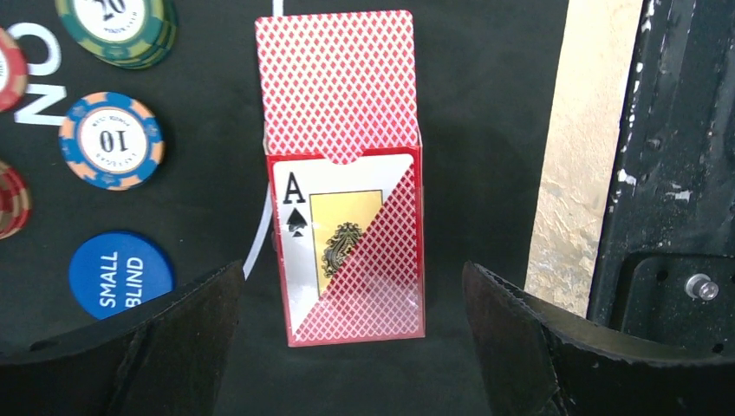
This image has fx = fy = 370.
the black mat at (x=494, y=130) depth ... 0.178 metres.
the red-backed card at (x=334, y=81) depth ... 0.152 metres.
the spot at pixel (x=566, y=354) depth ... 0.074 metres.
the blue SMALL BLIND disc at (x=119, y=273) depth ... 0.179 metres.
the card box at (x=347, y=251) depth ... 0.165 metres.
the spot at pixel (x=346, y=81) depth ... 0.152 metres.
